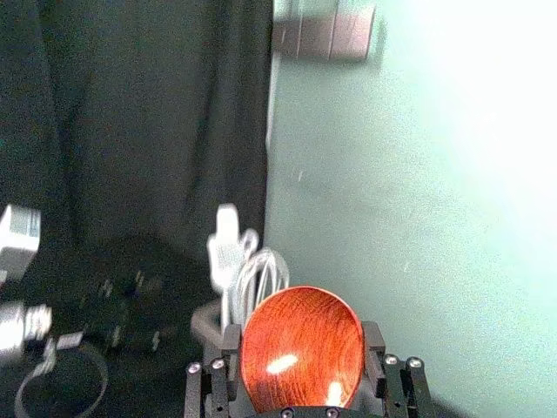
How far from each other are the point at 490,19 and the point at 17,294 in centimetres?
98.7

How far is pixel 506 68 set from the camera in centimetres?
60.6

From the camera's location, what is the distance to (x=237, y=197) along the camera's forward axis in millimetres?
993

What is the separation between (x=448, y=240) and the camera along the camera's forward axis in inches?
28.57

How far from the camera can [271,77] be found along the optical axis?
92.4 centimetres

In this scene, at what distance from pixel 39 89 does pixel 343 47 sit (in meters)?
0.621

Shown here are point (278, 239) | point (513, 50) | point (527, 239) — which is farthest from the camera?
point (278, 239)

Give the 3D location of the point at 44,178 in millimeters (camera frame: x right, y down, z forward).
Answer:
(-485, -64, 706)

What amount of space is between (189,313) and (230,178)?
44.8cm

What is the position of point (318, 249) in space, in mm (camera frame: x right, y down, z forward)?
(110, 109, 945)

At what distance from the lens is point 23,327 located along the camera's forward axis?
0.340 meters

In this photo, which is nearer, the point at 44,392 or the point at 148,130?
the point at 44,392

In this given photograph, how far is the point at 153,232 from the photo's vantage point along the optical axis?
3.003ft

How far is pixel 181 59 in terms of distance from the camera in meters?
0.798

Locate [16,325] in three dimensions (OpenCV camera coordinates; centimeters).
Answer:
(-26.0, 11.5, 33.8)

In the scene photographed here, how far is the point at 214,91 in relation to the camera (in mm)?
875

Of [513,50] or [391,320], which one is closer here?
[513,50]

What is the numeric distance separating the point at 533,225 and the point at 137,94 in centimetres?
85.5

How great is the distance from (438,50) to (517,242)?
0.403 metres

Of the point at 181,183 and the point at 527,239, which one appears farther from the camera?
the point at 181,183

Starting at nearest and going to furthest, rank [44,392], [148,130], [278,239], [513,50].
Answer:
[44,392], [513,50], [148,130], [278,239]

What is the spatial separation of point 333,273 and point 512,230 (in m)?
0.428

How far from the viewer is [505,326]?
686 millimetres
